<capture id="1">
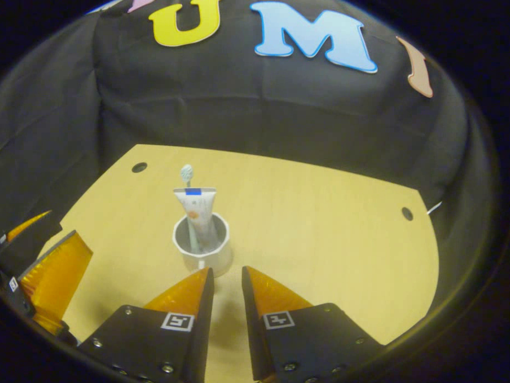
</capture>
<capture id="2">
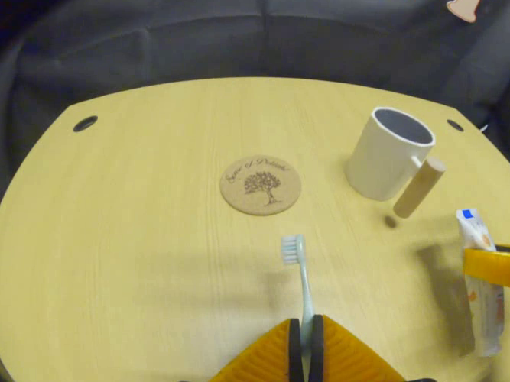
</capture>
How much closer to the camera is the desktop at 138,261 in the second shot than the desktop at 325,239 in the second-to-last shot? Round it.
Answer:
8 cm
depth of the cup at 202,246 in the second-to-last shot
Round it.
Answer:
23 cm
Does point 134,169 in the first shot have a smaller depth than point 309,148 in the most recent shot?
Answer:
No
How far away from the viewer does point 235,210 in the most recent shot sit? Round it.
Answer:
30 cm
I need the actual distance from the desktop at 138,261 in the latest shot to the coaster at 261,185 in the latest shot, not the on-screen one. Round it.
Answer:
19 cm
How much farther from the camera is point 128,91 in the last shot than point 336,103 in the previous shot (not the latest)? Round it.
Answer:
16 cm
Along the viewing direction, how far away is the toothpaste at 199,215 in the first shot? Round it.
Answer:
19 cm
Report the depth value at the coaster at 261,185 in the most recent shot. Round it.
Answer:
32 cm
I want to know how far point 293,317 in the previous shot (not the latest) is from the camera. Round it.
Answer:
7 cm
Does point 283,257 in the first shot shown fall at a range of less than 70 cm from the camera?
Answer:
Yes
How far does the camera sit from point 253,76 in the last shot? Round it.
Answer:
68 cm
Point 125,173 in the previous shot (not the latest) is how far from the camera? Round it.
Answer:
43 cm
